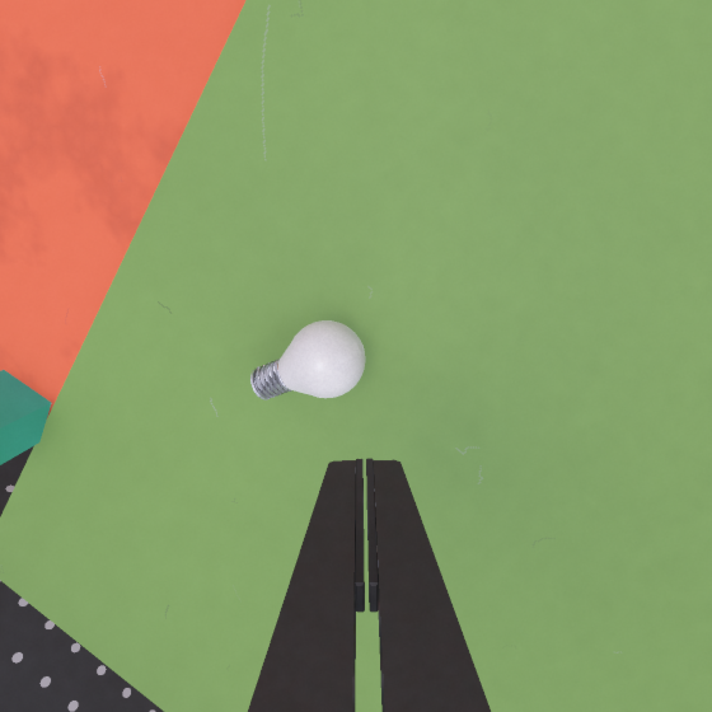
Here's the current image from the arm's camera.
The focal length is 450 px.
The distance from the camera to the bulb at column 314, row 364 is 16 cm.
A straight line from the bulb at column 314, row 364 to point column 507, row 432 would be 8 cm long.
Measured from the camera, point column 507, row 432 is 18 cm away.
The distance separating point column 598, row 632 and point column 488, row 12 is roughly 24 cm.
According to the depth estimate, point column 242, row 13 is 15 cm from the camera.
